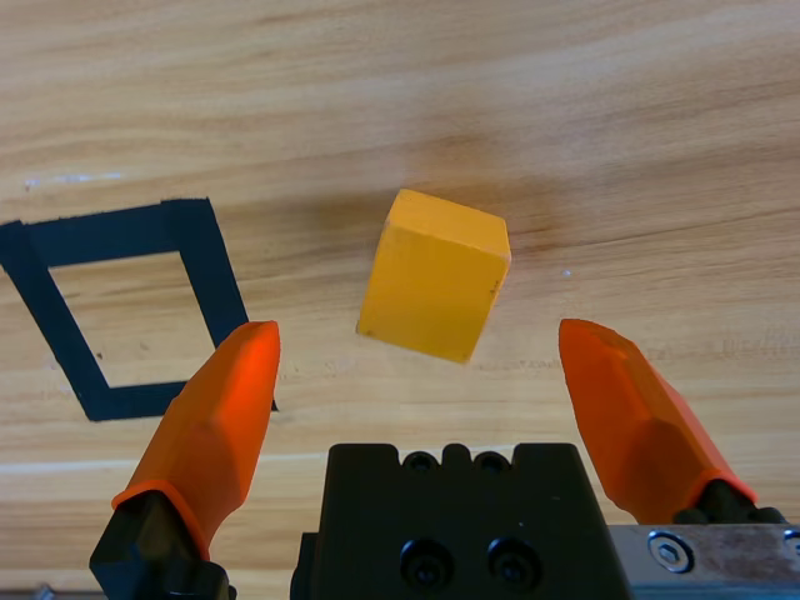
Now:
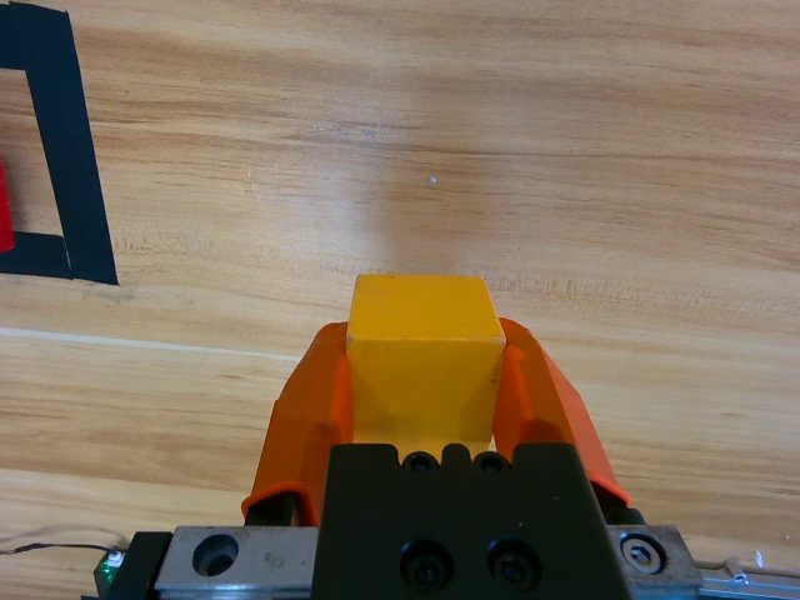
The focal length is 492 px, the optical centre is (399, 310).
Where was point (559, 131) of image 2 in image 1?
[696, 204]
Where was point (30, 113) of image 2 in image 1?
[187, 284]
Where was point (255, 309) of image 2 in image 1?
[405, 413]
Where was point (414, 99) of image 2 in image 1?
[538, 204]
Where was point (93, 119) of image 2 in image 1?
[240, 279]
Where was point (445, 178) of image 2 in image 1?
[579, 268]
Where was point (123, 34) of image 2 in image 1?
[257, 204]
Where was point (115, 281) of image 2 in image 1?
[275, 408]
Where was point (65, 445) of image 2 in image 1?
[248, 546]
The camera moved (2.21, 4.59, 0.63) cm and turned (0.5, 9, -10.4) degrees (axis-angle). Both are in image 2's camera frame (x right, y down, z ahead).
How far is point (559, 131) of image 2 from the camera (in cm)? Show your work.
Match in image 1: (696, 204)
Lens distortion: small
Without the rotation = (696, 204) rotated by (-0.5, -9, 10.4) degrees = (611, 261)
Disparity in y = 261 - 131 = 130 px
Pixels from centre = 261 - 310 = -49 px
Depth = (focal length * move down - pixels from centre * move ahead) / disparity = (492 * 4.59 - (-49) * 0.63) / 130 = (2258.28 - (-30.87)) / 130 = 2289.15 / 130 = 17.6 cm
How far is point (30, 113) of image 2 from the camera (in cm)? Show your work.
Match in image 1: (187, 284)
Lens distortion: small
Without the rotation = (187, 284) rotated by (-0.5, -9, 10.4) degrees = (97, 238)
Disparity in y = 238 - 113 = 125 px
Pixels from centre = 238 - 310 = -72 px
Depth = (focal length * move down - pixels from centre * move ahead) / disparity = (492 * 4.59 - (-72) * 0.63) / 125 = (2258.28 - (-45.36)) / 125 = 2303.64 / 125 = 18.4 cm
